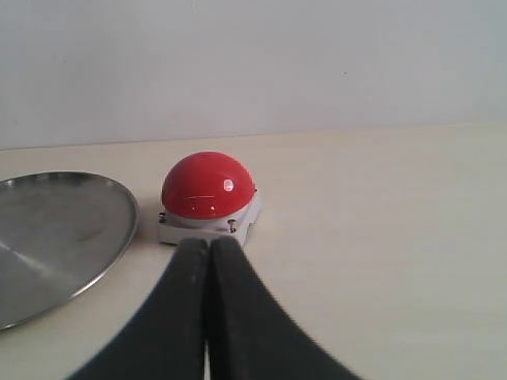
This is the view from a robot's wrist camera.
From the end effector fingertips to the plate at (4, 252) it is forty-four centimetres.
The fingertips would draw even with the red button at (209, 185) after a forward move of thirty-two centimetres.
